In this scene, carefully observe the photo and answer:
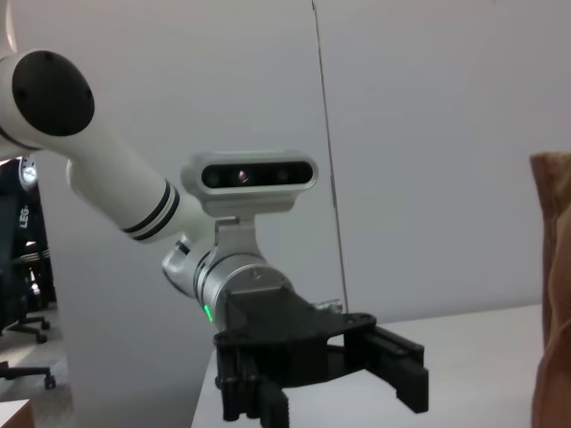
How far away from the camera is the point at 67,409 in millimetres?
1907

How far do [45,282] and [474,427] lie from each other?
2.74 metres

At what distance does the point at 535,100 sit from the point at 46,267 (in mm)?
2607

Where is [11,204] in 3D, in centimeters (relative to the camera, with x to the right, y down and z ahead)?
(-103.0, -3.4, 221.5)

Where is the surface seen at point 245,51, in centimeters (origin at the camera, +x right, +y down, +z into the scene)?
(-5.4, -22.0, 78.9)

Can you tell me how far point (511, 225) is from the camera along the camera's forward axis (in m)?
0.83

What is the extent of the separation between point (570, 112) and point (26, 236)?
2301mm

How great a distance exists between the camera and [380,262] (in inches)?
32.82

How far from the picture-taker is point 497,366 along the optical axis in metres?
0.67

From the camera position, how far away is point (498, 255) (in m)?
0.84

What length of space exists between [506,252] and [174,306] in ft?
1.58

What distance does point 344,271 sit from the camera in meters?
0.83

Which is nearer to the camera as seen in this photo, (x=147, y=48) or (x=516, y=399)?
(x=516, y=399)

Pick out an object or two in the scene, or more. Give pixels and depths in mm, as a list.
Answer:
- office chair (4, 313): 2212 mm

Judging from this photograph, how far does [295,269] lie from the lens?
0.83m

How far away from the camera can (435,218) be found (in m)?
0.83

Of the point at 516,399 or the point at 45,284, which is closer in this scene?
the point at 516,399

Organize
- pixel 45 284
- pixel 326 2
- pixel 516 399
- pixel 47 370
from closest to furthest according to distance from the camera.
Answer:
1. pixel 516 399
2. pixel 326 2
3. pixel 47 370
4. pixel 45 284
